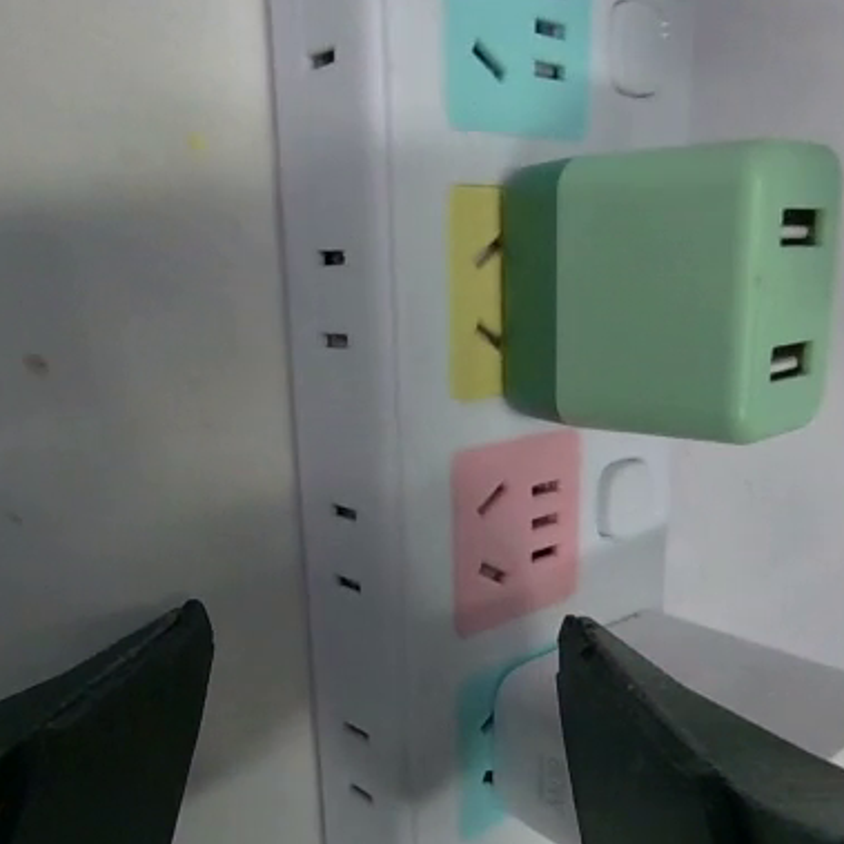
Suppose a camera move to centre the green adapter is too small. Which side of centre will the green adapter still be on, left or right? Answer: right
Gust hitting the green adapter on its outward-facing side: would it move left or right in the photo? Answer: left
